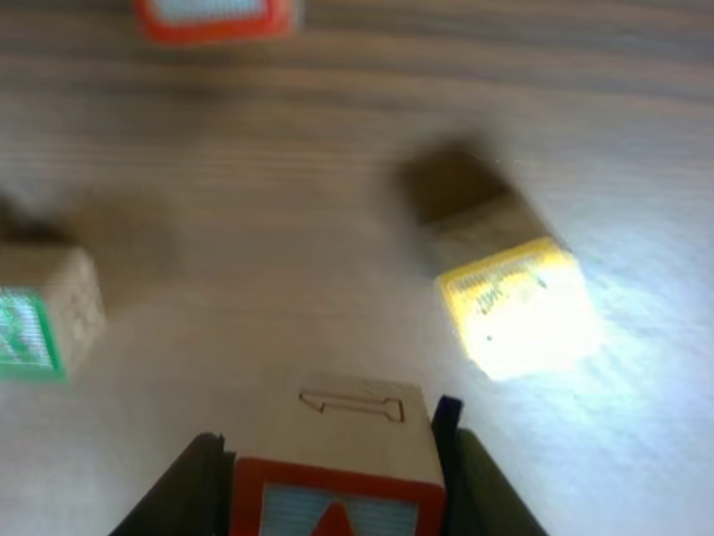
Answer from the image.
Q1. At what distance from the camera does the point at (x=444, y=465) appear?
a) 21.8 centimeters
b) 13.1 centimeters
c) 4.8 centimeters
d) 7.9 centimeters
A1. d)

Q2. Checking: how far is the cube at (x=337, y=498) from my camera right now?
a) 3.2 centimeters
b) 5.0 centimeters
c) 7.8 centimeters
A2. c)

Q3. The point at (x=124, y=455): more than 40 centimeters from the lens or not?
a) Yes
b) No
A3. b)

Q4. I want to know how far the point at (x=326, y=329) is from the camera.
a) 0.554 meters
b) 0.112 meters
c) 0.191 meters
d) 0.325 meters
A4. c)

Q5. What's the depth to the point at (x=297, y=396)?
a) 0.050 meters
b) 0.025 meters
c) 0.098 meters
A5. c)

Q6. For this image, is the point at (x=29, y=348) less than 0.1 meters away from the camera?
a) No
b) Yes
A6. a)

